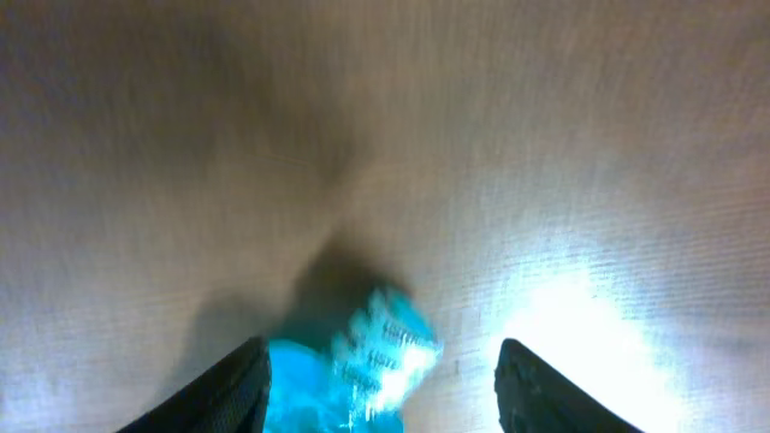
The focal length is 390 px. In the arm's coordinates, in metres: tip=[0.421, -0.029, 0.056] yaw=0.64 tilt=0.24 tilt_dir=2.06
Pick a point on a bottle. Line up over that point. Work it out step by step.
Bottle: pixel (341, 390)
Spot straight below the gripper: (376, 272)
Error right in the image: about -0.013 m
Error up in the image: about -0.035 m
Image right, in the arm's axes = (cos(yaw), sin(yaw)) = (cos(0.64), sin(0.64)) = (0.802, 0.597)
Image up, in the arm's axes = (-sin(yaw), cos(yaw)) = (-0.597, 0.802)
Move = error right * image right + error up * image up = -0.013 * (0.802, 0.597) + (-0.035) * (-0.597, 0.802) = (0.010, -0.036) m
Target = tip + move = (0.421, -0.029) + (0.010, -0.036) = (0.431, -0.065) m
Length of the move = sqrt(0.010^2 + (-0.036)^2) = 0.037 m
Lined up to begin with (within 0.02 m)? 0.037 >= 0.02, so no
